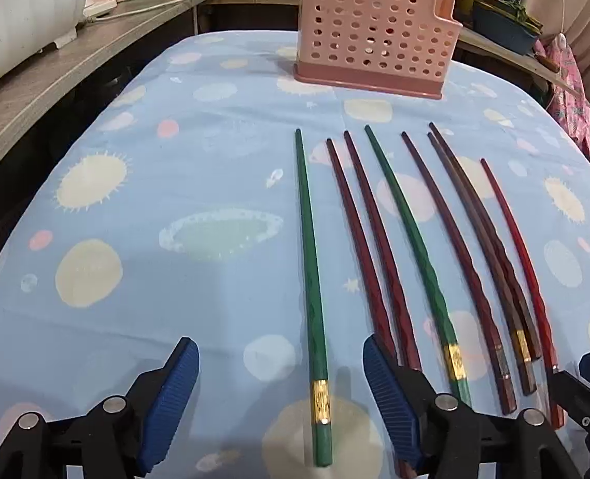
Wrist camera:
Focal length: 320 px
> Camera-to-surface at 39,275 range?
Options: 15.6 centimeters | 34.2 centimeters
15.6 centimeters
> How far from the camera would you say the surface at 209,182 is?
Options: 21.3 centimeters | 39.9 centimeters
21.3 centimeters
> How far is the surface at 343,330 from where the picture was taken?
Options: 8.3 centimeters | 29.2 centimeters | 15.5 centimeters | 54.9 centimeters
15.5 centimeters
